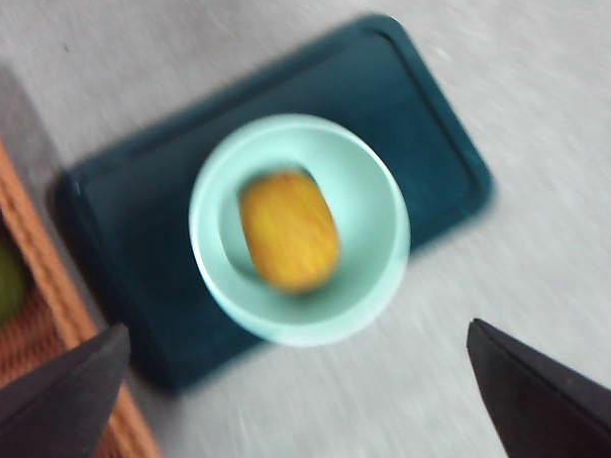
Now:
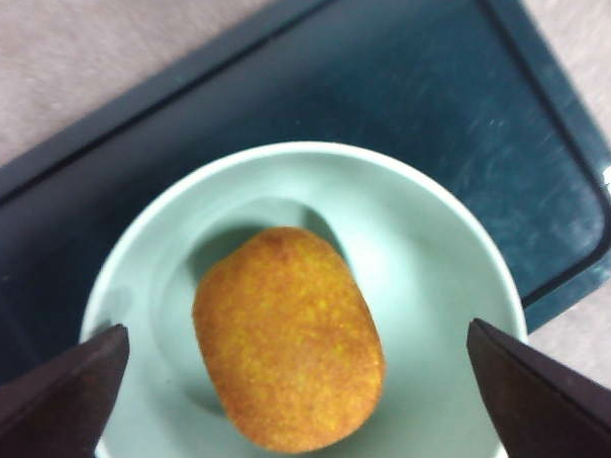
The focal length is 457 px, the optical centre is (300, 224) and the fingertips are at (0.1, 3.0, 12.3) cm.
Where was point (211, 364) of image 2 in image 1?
[250, 236]
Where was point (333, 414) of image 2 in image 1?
[311, 261]
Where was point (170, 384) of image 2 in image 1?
[225, 255]
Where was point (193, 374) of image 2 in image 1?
[238, 250]
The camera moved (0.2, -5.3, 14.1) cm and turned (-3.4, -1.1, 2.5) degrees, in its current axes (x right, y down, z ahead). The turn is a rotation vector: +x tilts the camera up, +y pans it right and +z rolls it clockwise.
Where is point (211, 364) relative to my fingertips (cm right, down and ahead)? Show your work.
Same point in image 1: (250, 236)
Lens distortion: small
Without the rotation = (250, 236) rotated by (3.4, 1.1, -2.5) degrees = (259, 211)
Disparity in y = 211 − 364 = -153 px
Pixels from centre = 211 − 224 = -13 px
Depth = (focal length × move down − pixels from centre × move ahead) ÷ disparity = (457 × (-5.3) − (-13) × 14.1) ÷ (-153) = (-2422.1 − (-183.3)) ÷ (-153) = -2238.8 ÷ (-153) = 14.6 cm
Right of the camera = (x − centre x) × depth ÷ focal length = (211 − 300) × 14.6 ÷ 457 = -2.8 cm
Down from the camera = (y − centre y) × depth ÷ focal length = (364 − 224) × 14.6 ÷ 457 = 4.5 cm
From the fingertips = (right, down, depth) − fingertips = (-2.8, 4.5, 14.6) − (0.1, 3.0, 12.3) = (-2.9, 1.5, 2.3) cm
If I closed now, would that point be between the fingertips? no
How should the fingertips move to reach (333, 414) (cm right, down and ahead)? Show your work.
Same point in image 1: (311, 261)
Lens distortion: small
Without the rotation = (311, 261) rotated by (3.4, 1.1, -2.5) degrees = (321, 233)
Disparity in y = 233 − 414 = -181 px
Pixels from centre = 233 − 224 = 9 px
Depth = (focal length × move down − pixels from centre × move ahead) ÷ disparity = (457 × (-5.3) − 9 × 14.1) ÷ (-181) = (-2422.1 − 126.9) ÷ (-181) = -2549 ÷ (-181) = 14.1 cm
Right of the camera = (x − centre x) × depth ÷ focal length = (333 − 300) × 14.1 ÷ 457 = 1.0 cm
Down from the camera = (y − centre y) × depth ÷ focal length = (414 − 224) × 14.1 ÷ 457 = 5.9 cm
From the fingertips = (right, down, depth) − fingertips = (1.0, 5.9, 14.1) − (0.1, 3.0, 12.3) = (0.9, 2.9, 1.8) cm
If I closed now, would that point be between the fingertips? no
